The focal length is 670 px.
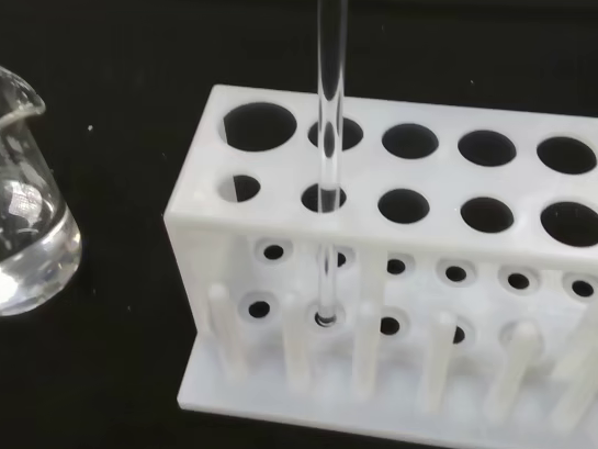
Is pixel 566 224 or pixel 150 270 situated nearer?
pixel 566 224

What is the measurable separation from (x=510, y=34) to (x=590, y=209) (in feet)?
0.773

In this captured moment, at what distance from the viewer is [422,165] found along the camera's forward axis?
0.243 meters

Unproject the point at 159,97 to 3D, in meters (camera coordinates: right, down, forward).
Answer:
(-0.083, -0.076, 0.404)

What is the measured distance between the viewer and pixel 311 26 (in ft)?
1.454

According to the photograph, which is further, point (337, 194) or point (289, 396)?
point (289, 396)

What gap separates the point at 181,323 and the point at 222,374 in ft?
0.122

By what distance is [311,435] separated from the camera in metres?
0.273

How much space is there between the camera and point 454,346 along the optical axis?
0.950 feet

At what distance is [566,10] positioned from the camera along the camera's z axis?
444mm

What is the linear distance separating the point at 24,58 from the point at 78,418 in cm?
25.1

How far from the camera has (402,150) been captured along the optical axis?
0.258 meters

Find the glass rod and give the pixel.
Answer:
(330,119)

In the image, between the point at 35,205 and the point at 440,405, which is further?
the point at 35,205

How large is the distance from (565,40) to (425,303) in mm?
226

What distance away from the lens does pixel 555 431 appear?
26.3 cm

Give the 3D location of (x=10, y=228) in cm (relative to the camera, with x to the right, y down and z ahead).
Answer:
(-12.2, 0.2, 29.0)

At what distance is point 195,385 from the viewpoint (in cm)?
28.3
